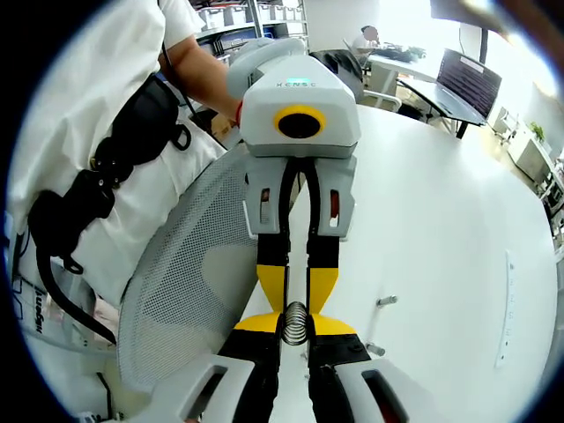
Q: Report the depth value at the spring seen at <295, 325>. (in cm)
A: 10.2 cm
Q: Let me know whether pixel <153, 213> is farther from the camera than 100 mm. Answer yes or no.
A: Yes
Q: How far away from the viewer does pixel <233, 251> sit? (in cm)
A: 30.1 cm
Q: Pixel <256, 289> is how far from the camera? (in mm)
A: 294 mm
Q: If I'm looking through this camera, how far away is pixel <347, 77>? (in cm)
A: 82.8 cm
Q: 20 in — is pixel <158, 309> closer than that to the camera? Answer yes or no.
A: Yes
